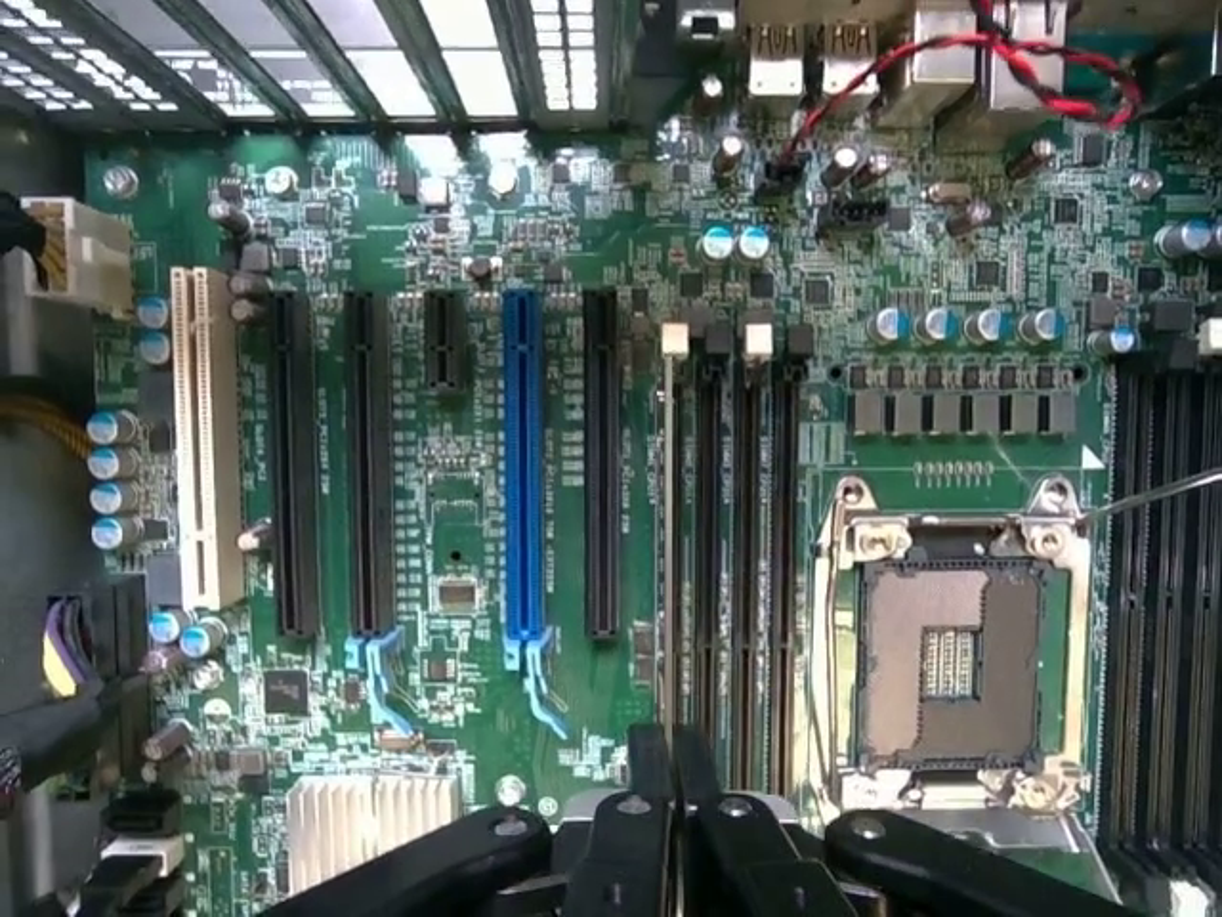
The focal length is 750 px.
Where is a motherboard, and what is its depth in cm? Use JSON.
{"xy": [516, 447], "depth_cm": 19.4}
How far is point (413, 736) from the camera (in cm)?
20.6
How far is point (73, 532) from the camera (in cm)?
19.7
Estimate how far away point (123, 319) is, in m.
0.197
